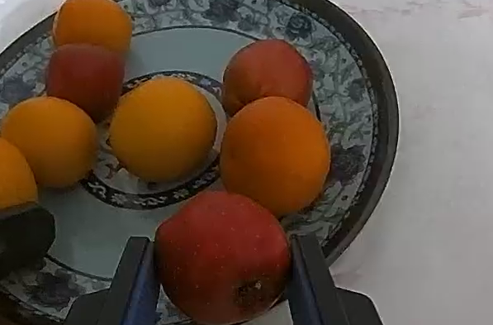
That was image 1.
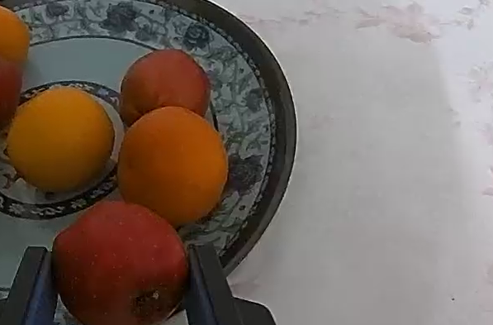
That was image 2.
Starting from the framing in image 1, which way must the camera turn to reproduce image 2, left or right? right
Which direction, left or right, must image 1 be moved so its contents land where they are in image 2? left
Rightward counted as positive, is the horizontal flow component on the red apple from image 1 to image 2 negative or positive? negative
